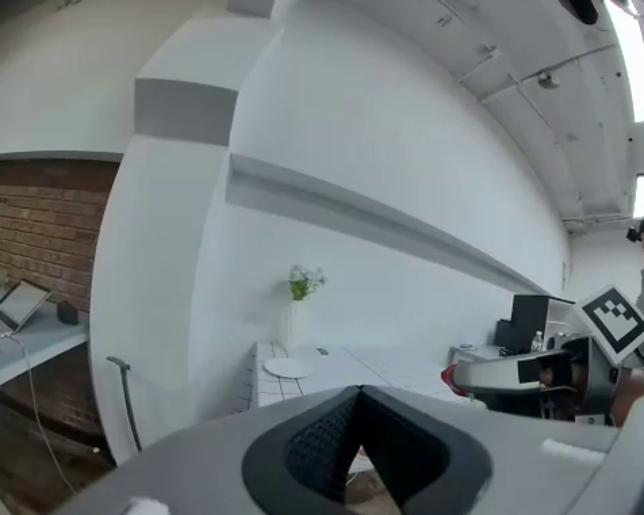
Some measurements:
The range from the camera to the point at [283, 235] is 914mm.
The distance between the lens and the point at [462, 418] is 52mm.
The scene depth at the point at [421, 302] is 1109mm.
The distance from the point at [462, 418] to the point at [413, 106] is 1523mm.
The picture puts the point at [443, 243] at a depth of 1205mm.
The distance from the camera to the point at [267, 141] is 770mm.
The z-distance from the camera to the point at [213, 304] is 803mm.
